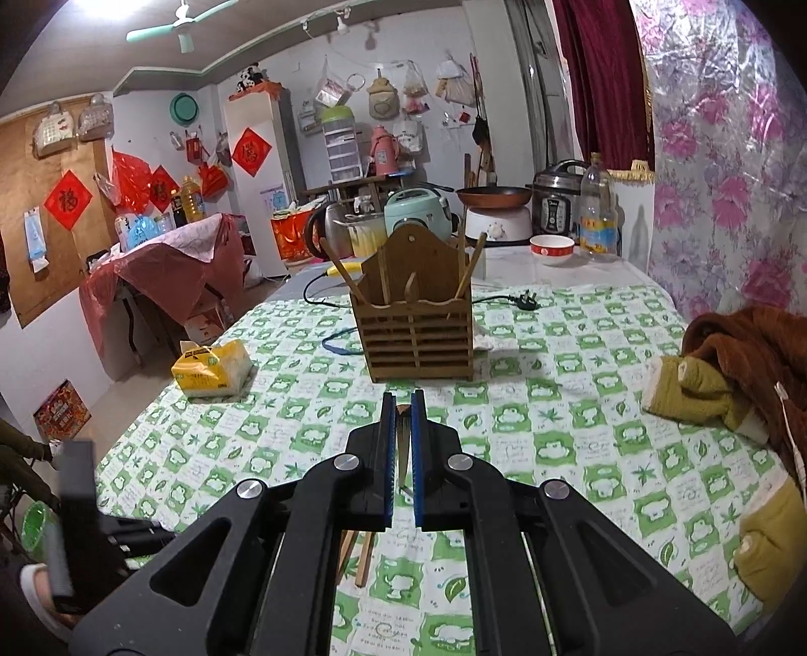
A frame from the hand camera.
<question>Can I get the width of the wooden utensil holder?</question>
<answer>My estimate is 6 inches.</answer>
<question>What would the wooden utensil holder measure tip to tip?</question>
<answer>Looks like 8 inches.</answer>
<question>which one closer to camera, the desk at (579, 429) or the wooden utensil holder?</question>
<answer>Closer: the desk</answer>
